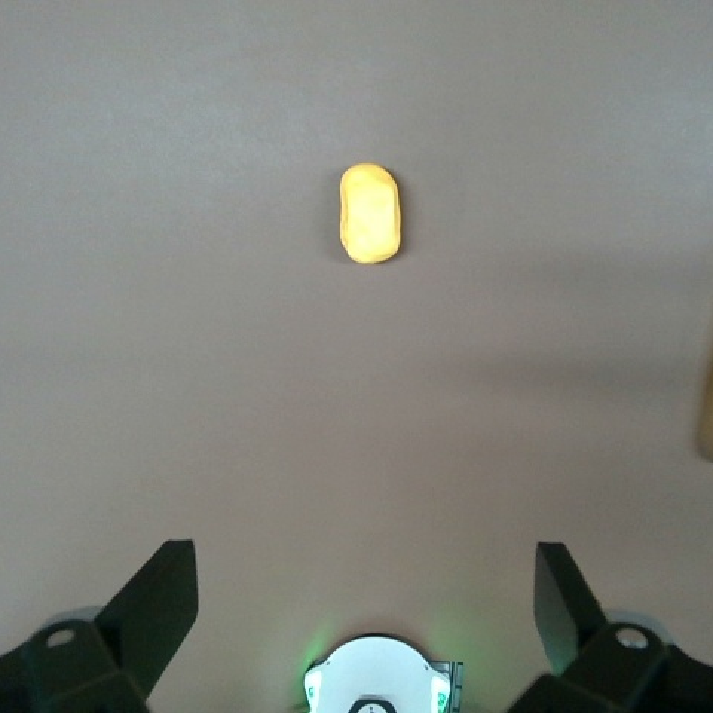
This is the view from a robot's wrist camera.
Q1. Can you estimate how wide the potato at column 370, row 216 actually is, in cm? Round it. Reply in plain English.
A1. It's about 6 centimetres across.

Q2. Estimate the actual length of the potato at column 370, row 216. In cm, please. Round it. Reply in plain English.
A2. I'd guess 9 centimetres.

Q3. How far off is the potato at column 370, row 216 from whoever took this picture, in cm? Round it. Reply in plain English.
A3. Depth: 52 centimetres.

